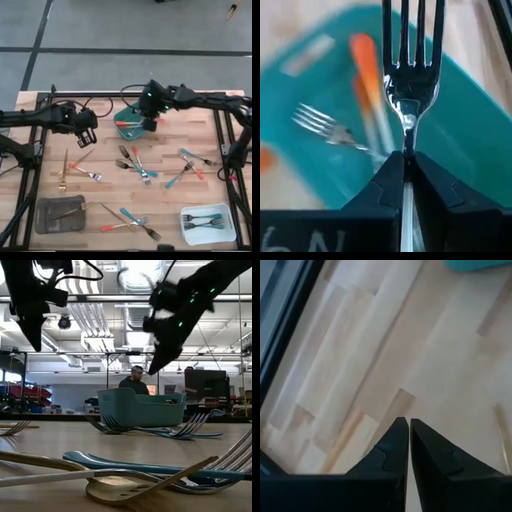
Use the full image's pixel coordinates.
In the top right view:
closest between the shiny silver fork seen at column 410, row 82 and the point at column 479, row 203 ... point at column 479, row 203
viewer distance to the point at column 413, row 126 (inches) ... 4.0
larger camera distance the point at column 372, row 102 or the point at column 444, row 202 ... point at column 372, row 102
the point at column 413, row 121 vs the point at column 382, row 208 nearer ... point at column 382, row 208
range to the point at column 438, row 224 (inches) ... 2.7
